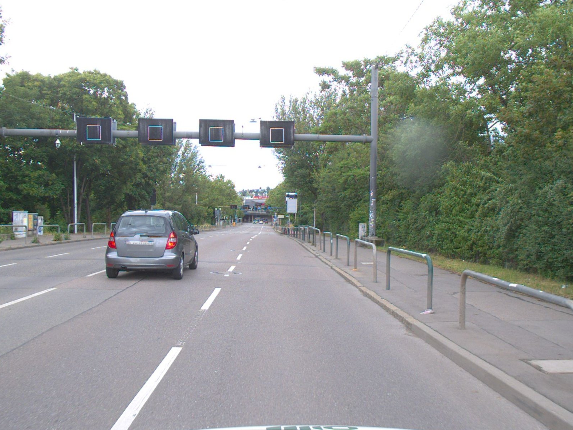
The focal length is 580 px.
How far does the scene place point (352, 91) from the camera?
40205mm

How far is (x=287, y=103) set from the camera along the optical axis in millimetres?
74172

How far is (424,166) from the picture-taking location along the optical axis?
2617cm

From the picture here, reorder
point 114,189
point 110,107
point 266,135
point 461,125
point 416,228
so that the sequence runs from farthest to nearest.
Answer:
point 114,189 → point 110,107 → point 266,135 → point 416,228 → point 461,125

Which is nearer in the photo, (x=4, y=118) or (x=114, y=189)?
(x=4, y=118)

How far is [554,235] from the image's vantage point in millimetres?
13173

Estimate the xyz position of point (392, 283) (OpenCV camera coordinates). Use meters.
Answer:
(2.44, 1.50, 13.34)

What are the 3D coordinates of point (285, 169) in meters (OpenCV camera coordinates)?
(-0.15, -5.54, 73.64)

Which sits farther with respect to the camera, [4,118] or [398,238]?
[4,118]

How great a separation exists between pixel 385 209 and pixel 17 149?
27.5 m

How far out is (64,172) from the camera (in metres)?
52.4

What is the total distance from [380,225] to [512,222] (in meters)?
21.5

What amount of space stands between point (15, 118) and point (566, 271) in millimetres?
30212

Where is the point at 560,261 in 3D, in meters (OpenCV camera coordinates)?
(6.11, 0.99, 12.96)

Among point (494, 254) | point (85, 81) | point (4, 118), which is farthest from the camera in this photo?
point (85, 81)

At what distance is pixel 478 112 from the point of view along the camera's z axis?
19860 millimetres

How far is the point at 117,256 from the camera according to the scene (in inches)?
486

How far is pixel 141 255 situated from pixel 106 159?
33.6 m

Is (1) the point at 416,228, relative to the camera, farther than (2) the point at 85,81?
No

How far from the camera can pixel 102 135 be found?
2994cm

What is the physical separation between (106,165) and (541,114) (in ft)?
116

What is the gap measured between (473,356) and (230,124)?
25.1 m

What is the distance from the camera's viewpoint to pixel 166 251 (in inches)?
492
